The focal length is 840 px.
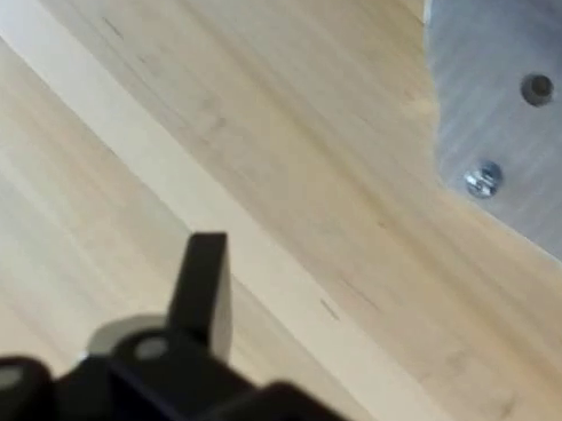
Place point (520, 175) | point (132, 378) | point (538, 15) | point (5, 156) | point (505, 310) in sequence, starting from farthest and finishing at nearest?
point (5, 156) → point (505, 310) → point (520, 175) → point (538, 15) → point (132, 378)

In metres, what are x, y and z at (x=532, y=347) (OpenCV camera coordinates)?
(0.119, 0.064, 0.396)

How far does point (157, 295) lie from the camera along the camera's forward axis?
47.8 cm

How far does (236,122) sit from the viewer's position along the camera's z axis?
0.43m

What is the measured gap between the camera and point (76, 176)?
479 millimetres

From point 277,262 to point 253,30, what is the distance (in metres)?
0.12

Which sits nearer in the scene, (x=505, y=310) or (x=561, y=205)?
(x=561, y=205)

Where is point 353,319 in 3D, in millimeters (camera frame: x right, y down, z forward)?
(37, 56, 431)

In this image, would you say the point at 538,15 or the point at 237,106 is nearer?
the point at 538,15

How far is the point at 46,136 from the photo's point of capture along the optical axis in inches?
18.86

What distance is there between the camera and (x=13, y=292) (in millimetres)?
522

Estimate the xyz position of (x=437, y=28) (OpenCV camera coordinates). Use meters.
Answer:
(0.067, -0.078, 0.353)

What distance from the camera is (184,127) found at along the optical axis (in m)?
0.44

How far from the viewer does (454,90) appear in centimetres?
35.8

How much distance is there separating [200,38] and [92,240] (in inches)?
5.53

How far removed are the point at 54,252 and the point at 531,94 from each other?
0.963 ft

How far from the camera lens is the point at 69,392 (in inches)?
4.43

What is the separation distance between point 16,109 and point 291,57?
0.18 m

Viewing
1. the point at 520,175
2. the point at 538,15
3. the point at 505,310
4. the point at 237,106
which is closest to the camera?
the point at 538,15

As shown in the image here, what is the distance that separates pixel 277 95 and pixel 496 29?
0.384 ft

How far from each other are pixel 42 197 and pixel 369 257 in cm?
20.0

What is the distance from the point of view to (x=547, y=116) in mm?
346

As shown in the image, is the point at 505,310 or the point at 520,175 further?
the point at 505,310
